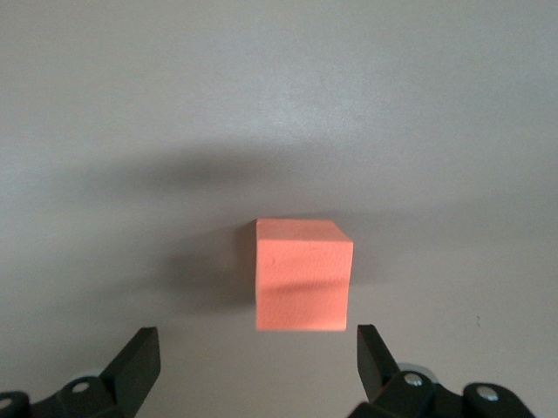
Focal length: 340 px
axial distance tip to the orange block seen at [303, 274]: 5.1 centimetres
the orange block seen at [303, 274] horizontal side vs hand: right
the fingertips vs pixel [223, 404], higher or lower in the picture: higher
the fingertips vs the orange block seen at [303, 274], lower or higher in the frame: lower
